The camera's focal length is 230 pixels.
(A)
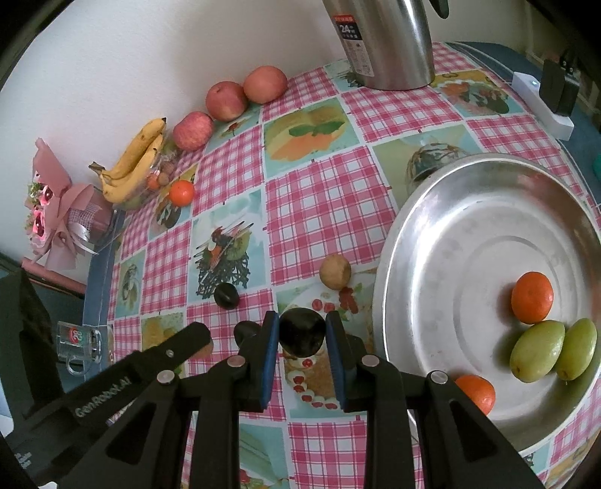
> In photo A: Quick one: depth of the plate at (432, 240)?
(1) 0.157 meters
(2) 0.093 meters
(1) 0.157 meters
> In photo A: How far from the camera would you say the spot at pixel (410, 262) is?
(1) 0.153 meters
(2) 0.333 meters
(1) 0.153 meters
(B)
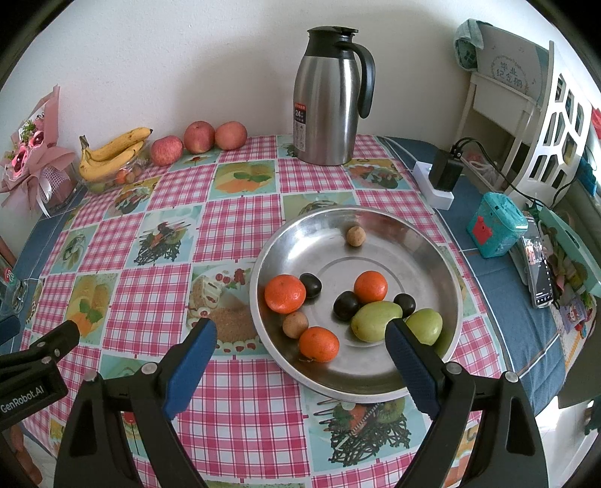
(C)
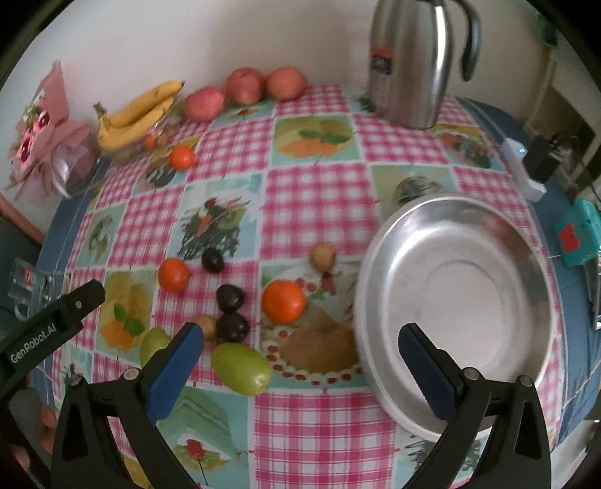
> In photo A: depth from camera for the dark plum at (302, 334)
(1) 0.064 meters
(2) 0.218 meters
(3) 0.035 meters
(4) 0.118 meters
(4) 0.118 meters
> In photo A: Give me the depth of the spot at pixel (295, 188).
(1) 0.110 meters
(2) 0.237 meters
(2) 0.237 meters
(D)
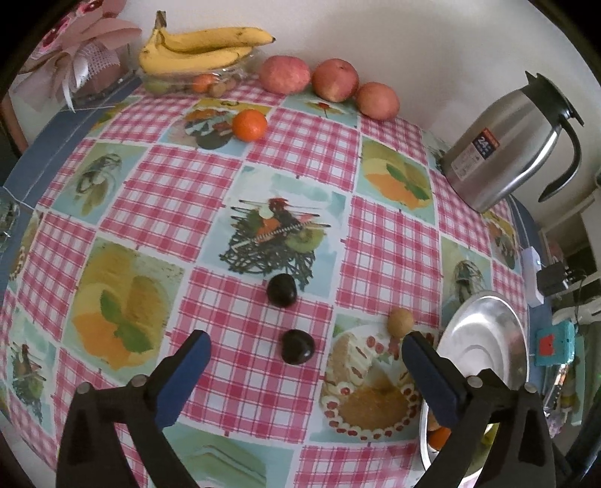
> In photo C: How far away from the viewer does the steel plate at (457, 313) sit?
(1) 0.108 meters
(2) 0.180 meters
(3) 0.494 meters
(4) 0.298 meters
(2) 0.180 meters
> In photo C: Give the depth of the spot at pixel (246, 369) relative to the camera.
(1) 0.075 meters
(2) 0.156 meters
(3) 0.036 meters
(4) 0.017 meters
(2) 0.156 meters
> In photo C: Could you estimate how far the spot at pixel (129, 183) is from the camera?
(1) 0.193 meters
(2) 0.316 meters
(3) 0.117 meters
(2) 0.316 meters
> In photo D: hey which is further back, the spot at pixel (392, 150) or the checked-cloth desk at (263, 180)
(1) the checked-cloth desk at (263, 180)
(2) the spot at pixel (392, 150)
(2) the spot at pixel (392, 150)
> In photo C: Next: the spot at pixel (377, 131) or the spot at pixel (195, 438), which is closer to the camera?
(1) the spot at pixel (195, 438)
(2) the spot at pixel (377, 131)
(1) the spot at pixel (195, 438)
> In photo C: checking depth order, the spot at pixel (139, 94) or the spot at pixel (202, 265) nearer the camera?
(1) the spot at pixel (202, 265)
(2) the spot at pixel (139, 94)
(1) the spot at pixel (202, 265)
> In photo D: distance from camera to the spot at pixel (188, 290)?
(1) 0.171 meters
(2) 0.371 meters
(1) 0.171 meters
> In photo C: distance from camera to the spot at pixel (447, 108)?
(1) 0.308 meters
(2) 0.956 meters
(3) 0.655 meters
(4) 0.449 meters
(1) 0.308 meters
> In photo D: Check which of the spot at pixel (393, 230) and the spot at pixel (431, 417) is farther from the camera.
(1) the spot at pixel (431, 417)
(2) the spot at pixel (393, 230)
(2) the spot at pixel (393, 230)
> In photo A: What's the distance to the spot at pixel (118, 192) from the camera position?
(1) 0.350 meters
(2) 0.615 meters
(1) 0.350 meters
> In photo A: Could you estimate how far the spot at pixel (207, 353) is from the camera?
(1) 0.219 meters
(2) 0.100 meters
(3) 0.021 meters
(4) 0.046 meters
(1) 0.219 meters
